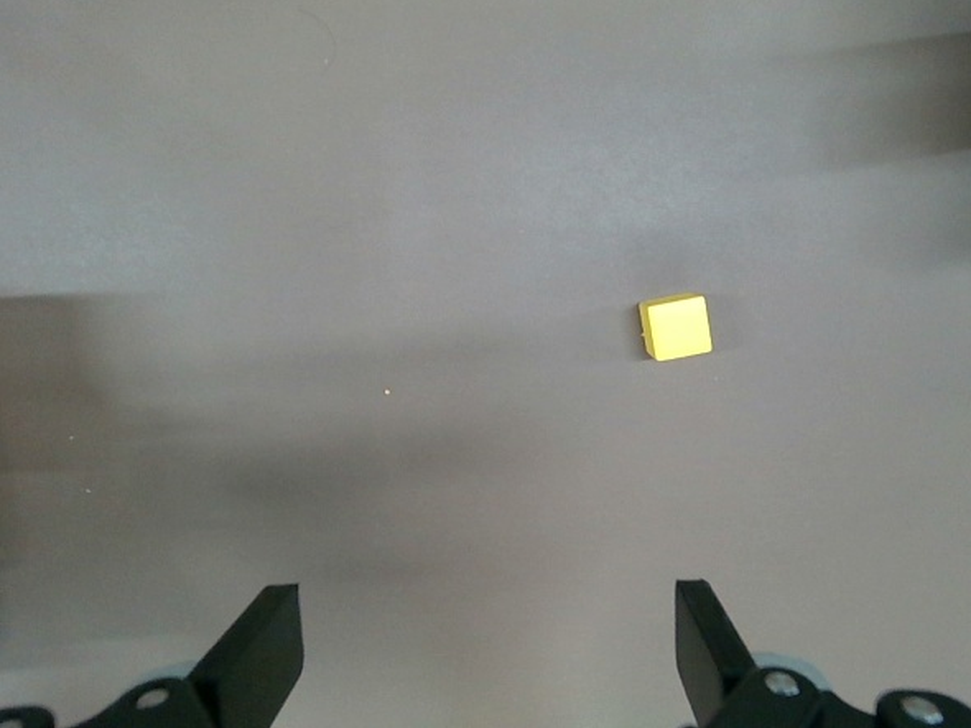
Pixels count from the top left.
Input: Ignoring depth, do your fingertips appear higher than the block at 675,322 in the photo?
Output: No.
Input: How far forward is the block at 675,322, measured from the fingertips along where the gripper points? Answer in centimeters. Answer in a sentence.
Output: The axial distance from the jaws to the block at 675,322 is 38.2 cm.
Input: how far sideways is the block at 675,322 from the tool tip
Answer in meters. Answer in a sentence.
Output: Lining my fingers up with the block at 675,322 takes a sideways move of 0.137 m to the right.
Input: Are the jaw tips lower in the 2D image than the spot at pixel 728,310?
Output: Yes.
